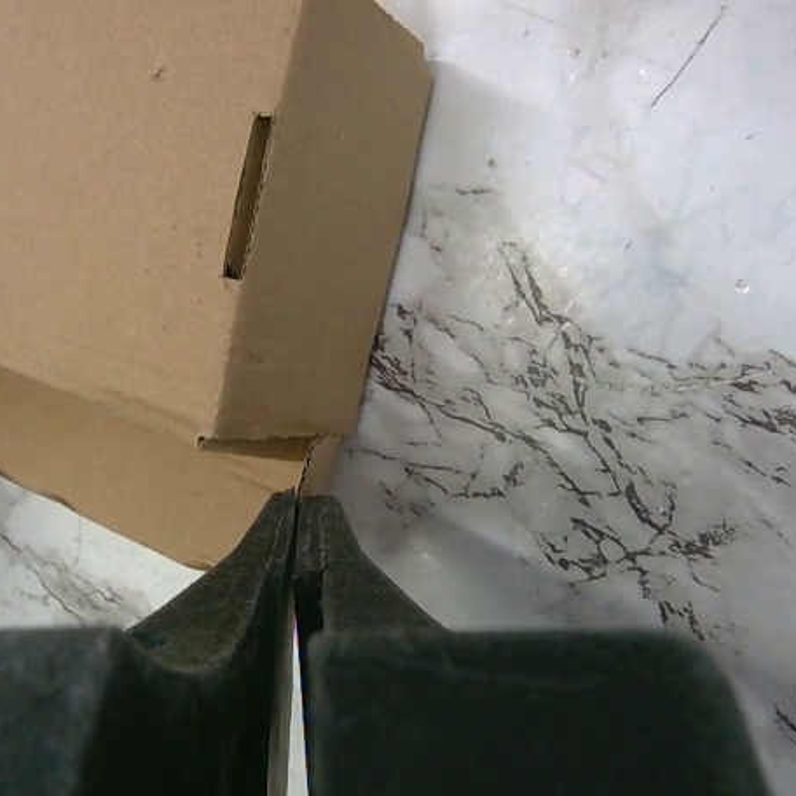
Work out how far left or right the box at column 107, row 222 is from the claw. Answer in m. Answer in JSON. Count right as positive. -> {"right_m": -0.039}
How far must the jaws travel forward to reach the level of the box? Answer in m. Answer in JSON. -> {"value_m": 0.040}
